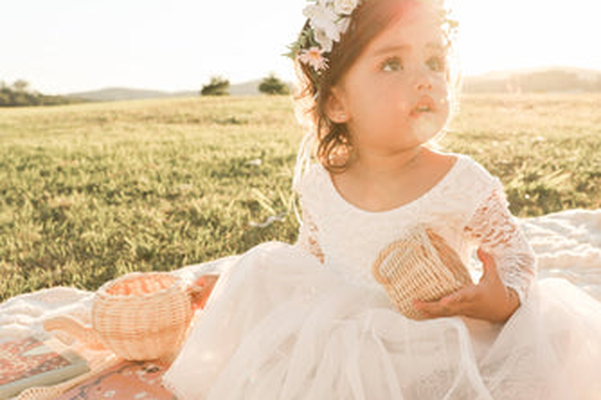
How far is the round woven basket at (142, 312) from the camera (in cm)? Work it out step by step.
Edge pixels: (91, 315), (193, 315)
True span ≈ 11.3 cm
Span in the image = 193 - 91 = 102 px
Focal length ≈ 720 px
Depth = focal length * true span / span in the image = 720 * 11.3 / 102 = 79.8 cm
